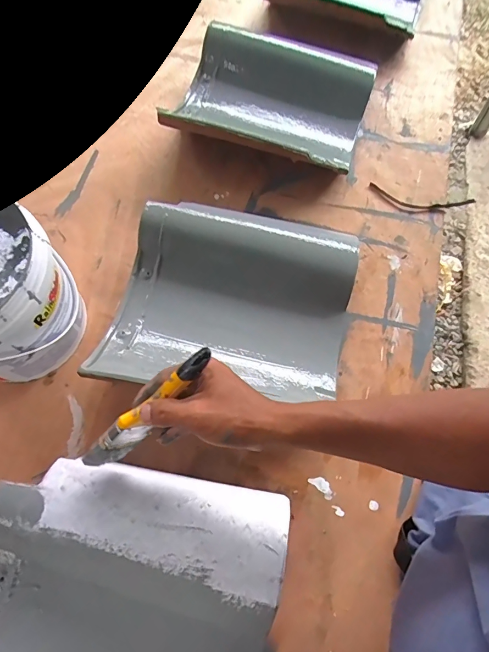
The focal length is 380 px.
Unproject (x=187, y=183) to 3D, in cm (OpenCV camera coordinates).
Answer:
(-10.0, -24.9, 66.6)

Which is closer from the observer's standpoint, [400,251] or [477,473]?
[477,473]

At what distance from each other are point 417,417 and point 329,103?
0.64 m

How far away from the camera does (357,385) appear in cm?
52.6

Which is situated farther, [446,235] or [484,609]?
[446,235]

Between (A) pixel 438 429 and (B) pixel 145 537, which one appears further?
(B) pixel 145 537

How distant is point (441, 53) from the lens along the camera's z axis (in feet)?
2.58

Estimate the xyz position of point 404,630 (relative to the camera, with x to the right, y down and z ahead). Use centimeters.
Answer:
(13.9, 26.4, 33.0)

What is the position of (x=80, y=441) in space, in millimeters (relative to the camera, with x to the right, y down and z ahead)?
(-215, 151, 499)

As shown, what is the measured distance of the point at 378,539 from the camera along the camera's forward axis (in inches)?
18.03

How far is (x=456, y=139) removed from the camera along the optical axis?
1.70 metres

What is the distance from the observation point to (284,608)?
43.0cm

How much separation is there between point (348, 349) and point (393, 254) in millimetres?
183

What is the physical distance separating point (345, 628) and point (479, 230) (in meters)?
1.53

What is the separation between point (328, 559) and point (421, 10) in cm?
108.6

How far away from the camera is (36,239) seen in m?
0.41

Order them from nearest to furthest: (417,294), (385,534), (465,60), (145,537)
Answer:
1. (145,537)
2. (385,534)
3. (417,294)
4. (465,60)

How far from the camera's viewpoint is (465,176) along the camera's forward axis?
5.336 feet

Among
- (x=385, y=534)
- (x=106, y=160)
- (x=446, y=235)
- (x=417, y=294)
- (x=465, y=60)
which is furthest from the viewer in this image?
(x=465, y=60)

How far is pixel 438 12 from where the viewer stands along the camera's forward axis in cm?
84.9

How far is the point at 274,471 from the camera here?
0.48 meters

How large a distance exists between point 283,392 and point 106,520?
242 millimetres

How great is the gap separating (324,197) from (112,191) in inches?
14.13
